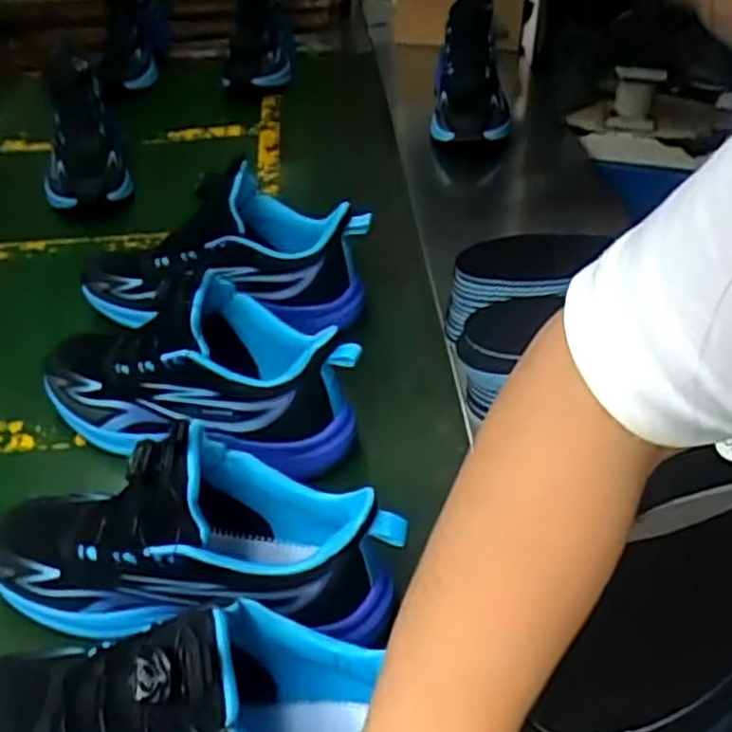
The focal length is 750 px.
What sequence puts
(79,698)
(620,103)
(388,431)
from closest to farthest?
1. (79,698)
2. (388,431)
3. (620,103)

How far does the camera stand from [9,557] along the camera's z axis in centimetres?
50.0

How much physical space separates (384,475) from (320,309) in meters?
0.178

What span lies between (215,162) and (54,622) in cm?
89.9

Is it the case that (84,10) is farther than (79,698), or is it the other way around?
(84,10)

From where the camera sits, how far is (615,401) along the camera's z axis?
224mm

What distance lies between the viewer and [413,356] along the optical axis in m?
0.727

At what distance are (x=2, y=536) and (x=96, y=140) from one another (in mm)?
654

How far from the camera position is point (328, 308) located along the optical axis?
0.723 m

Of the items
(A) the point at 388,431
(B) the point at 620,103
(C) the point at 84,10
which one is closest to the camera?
(A) the point at 388,431

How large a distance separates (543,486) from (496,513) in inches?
0.70

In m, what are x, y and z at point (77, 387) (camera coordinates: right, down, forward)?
(-0.248, 0.018, 0.641)

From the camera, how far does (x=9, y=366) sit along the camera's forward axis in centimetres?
78.3

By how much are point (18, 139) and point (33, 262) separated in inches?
16.75

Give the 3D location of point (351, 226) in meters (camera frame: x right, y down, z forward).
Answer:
(-0.014, -0.129, 0.687)

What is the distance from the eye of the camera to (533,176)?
1.420 m

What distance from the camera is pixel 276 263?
2.270ft

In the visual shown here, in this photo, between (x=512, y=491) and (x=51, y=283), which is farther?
(x=51, y=283)

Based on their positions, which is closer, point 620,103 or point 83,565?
point 83,565

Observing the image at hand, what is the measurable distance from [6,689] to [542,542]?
35.2 cm

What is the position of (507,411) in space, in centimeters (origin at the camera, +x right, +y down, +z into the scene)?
(4.8, 1.6, 25.5)

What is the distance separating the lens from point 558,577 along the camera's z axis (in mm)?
243

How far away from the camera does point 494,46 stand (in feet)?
3.933
